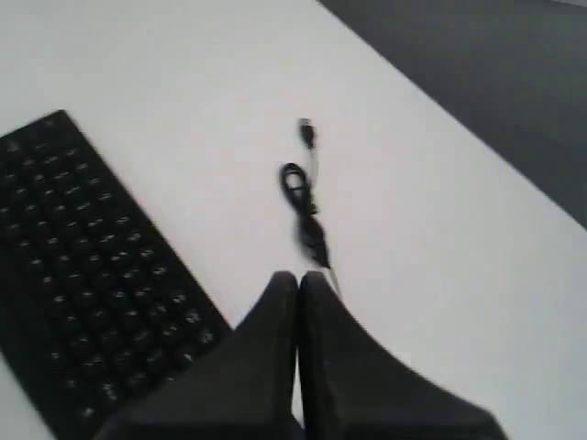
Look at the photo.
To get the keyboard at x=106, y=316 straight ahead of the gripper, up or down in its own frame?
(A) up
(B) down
(B)
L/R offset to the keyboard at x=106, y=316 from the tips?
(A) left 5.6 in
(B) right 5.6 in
(A)
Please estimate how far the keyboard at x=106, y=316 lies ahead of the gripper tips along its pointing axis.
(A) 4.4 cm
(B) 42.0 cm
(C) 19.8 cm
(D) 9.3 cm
(C)
